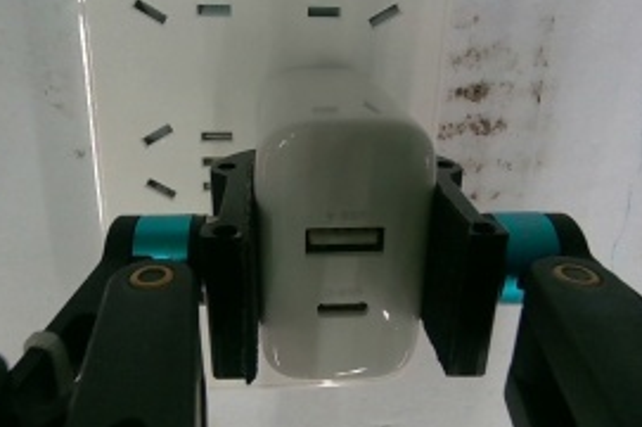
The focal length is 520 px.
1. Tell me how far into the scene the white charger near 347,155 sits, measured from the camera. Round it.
Its depth is about 9cm.
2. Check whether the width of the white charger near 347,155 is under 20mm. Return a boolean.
False
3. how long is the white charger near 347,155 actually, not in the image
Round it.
It measures roughly 7cm.
